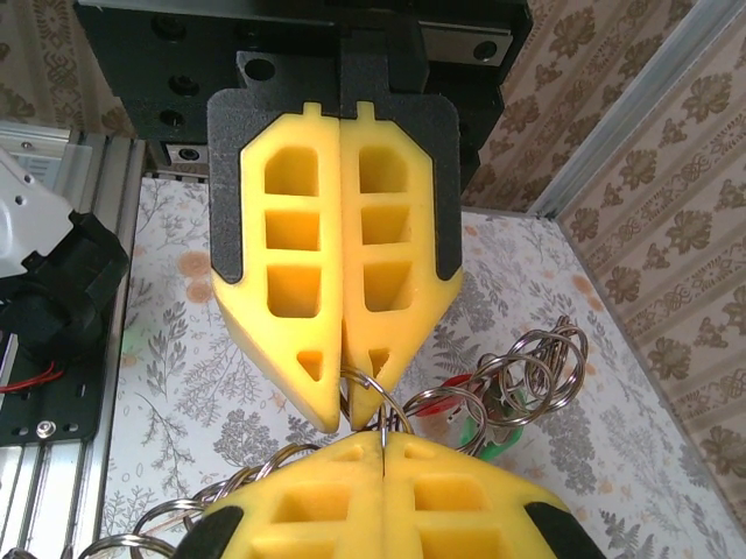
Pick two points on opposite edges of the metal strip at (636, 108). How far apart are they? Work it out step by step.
Real span ~ 5.6 cm
Endpoints: (622, 95), (646, 117)
Span in pixels = sqrt((646 - 622)**2 + (117 - 95)**2) = 33 px
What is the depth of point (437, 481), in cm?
7.1
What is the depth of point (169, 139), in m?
0.12
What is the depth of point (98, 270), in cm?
35.4
